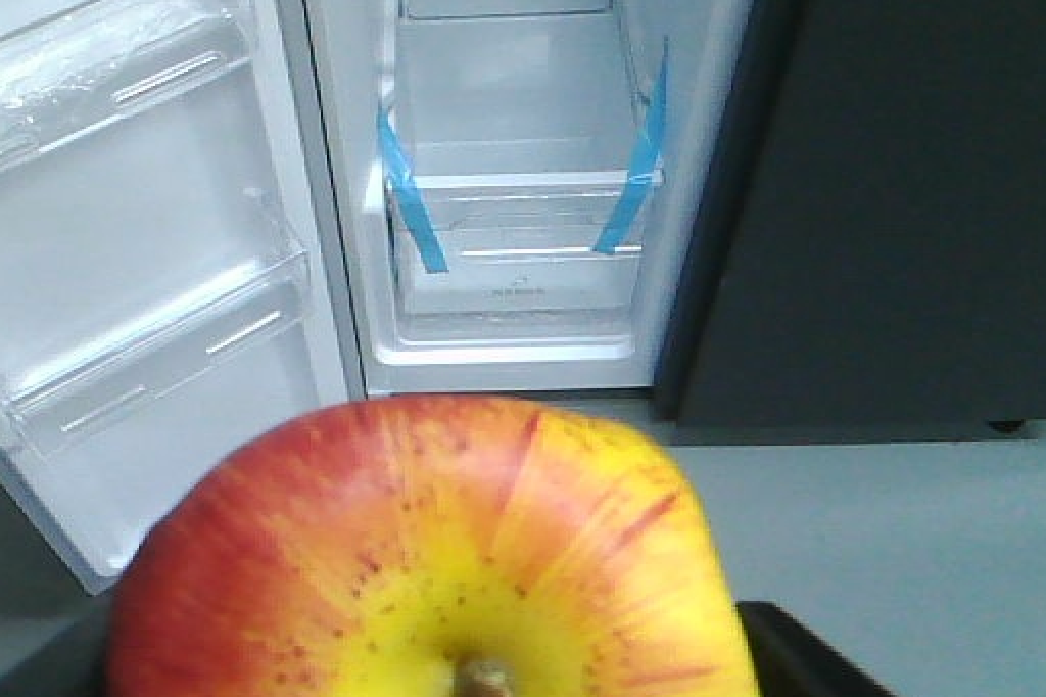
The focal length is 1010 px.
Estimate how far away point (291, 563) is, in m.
0.098
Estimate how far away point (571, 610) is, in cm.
9.8
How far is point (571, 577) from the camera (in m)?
0.099
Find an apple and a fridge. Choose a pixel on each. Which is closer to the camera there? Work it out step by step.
Apple: at (434, 689), depth: about 9.8 cm
Fridge: at (156, 209), depth: about 81.0 cm
Compare the depths: 9.8 < 81.0
Closer: apple
